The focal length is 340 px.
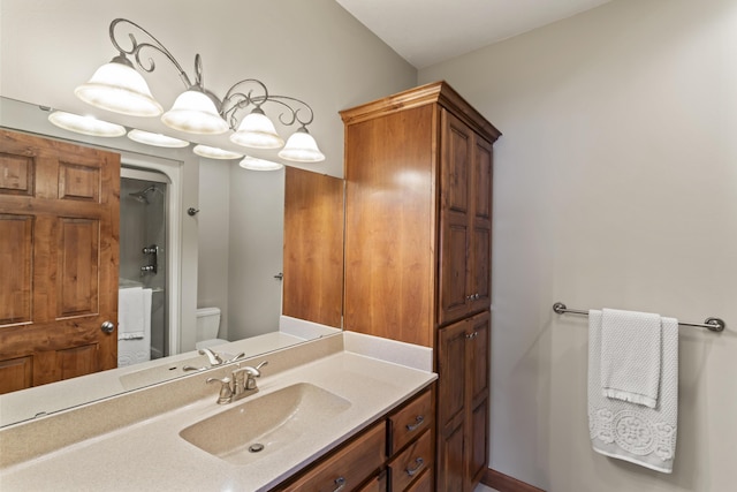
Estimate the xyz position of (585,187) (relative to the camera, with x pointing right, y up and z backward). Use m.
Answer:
(1.19, 0.32, -1.86)

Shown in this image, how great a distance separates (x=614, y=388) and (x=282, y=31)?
2.32m

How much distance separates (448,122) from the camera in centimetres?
162

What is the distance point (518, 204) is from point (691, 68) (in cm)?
96

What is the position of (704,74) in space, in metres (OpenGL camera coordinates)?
(1.55, 0.79, -1.57)

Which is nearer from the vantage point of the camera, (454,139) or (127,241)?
(127,241)

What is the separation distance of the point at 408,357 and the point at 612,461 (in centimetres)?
125

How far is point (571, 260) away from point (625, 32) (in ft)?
3.95

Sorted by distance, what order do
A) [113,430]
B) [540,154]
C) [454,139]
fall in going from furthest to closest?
[540,154], [454,139], [113,430]

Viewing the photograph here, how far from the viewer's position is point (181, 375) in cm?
121

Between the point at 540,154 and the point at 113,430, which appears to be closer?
the point at 113,430

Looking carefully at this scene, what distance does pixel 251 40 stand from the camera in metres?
1.43

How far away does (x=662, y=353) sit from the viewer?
158cm

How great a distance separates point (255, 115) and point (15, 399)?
3.74ft

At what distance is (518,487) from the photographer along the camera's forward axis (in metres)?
2.03

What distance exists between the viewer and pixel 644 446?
1.61 m

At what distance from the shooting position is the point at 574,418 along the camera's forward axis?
1.89 meters

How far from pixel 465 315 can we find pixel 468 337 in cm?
12

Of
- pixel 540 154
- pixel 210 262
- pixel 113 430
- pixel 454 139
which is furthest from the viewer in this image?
pixel 540 154

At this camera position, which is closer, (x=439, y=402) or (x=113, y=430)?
(x=113, y=430)

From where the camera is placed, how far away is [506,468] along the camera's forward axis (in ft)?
6.88

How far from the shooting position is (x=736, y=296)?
150cm

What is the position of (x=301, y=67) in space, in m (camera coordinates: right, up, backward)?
(-0.32, 0.86, -1.64)
